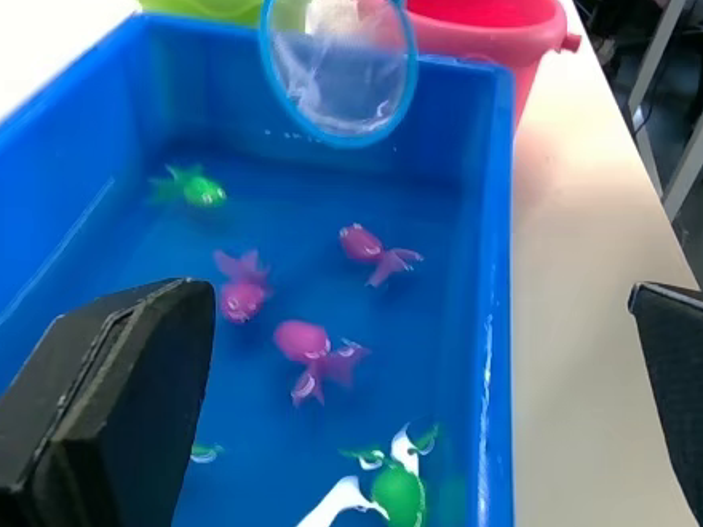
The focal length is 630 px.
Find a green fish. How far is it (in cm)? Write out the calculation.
Position in the image: (187, 184)
Edge pixels: (152, 186), (219, 186)
Size in the image = 219 - 152 = 67 px
Actual size ~ 3.5 cm
Depth = focal length * actual size / size in the image = 630 * 3.5 / 67 = 32.9 cm
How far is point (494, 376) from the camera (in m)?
0.170
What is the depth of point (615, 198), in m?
0.381
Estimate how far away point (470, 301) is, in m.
0.203
